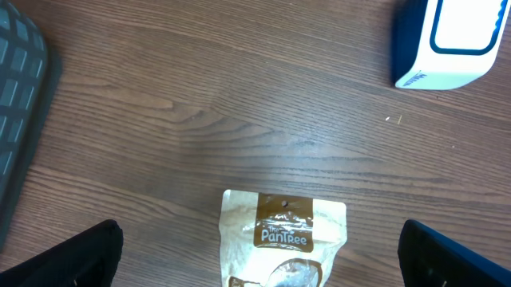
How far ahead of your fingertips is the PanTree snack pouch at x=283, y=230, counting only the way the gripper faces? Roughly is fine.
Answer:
roughly 16 cm
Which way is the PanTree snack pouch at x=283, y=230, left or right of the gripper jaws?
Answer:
right
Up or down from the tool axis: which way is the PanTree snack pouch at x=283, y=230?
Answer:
down
